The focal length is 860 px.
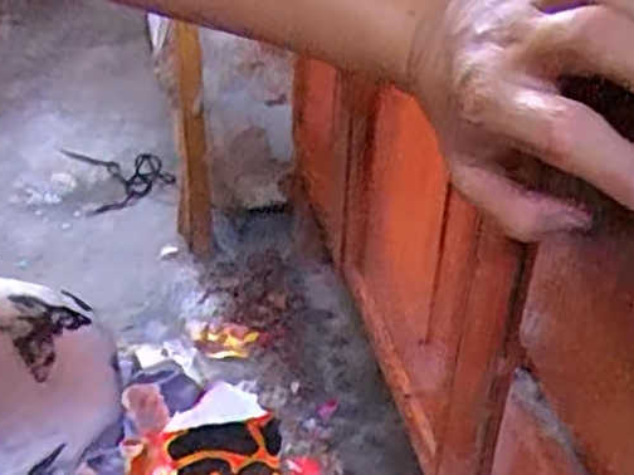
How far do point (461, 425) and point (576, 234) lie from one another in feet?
0.76

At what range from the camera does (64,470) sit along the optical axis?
468 millimetres

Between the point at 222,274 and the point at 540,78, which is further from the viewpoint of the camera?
the point at 222,274

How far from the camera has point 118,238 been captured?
116.1 cm

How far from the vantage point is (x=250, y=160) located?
1047 mm

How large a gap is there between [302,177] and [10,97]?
687 mm

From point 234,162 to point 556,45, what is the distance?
2.528 ft

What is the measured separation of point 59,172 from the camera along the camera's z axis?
1266 mm

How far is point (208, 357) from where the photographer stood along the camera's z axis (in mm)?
957

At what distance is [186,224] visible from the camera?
3.672ft

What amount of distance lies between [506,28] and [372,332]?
39.1cm

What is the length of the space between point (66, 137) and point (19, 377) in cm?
101.7

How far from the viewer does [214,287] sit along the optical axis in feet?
3.56

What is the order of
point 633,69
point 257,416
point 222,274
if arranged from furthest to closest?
point 222,274, point 257,416, point 633,69

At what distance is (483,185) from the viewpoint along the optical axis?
35.8cm

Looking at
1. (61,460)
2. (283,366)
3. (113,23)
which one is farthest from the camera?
(113,23)

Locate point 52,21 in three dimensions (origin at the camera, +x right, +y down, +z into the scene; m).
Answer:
(-0.460, -0.375, 1.527)

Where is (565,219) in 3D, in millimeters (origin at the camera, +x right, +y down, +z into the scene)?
(98, -7, 337)

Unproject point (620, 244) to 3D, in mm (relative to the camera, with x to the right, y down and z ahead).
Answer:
(115, 3, 322)

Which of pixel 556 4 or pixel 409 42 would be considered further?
pixel 409 42

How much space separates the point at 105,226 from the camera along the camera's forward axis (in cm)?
118.5

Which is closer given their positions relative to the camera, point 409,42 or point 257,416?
point 409,42

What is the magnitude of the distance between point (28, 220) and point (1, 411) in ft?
2.62
